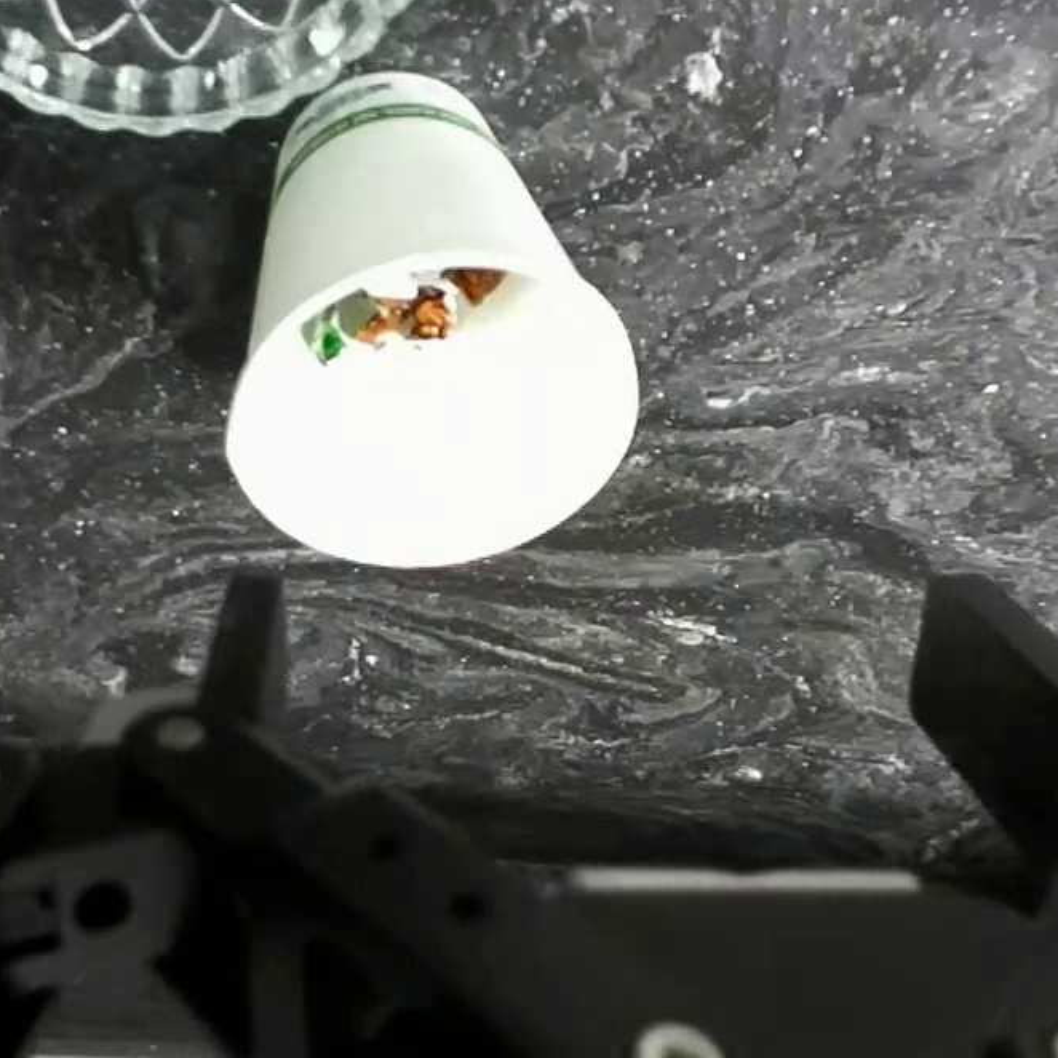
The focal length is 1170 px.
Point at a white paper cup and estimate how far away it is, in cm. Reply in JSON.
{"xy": [421, 453], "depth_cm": 30.0}
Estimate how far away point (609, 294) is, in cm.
37.4
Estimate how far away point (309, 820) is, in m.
0.09
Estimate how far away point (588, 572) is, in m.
0.47
